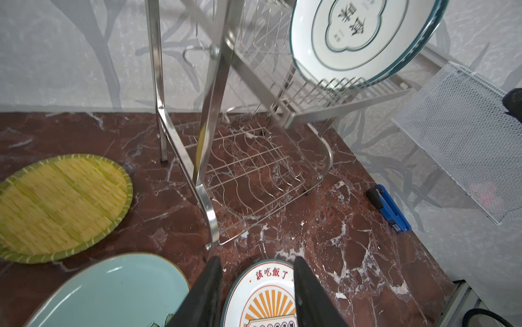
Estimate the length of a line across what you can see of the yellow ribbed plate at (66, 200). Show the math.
Real size ≈ 17.8 cm
Opposite edges: (66, 155), (66, 257)
Apparent size = 257 - 155 = 102 px
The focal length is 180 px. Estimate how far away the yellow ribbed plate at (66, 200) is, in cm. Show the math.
Distance from the camera = focal length × real size / apparent size = 180 × 17.8 / 102 = 31.4 cm
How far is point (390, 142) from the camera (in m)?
0.691
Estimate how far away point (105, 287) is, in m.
0.268
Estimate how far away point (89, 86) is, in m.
0.430
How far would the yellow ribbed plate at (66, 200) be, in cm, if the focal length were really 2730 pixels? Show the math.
Distance from the camera = focal length × real size / apparent size = 2730 × 17.8 / 102 = 476.4 cm
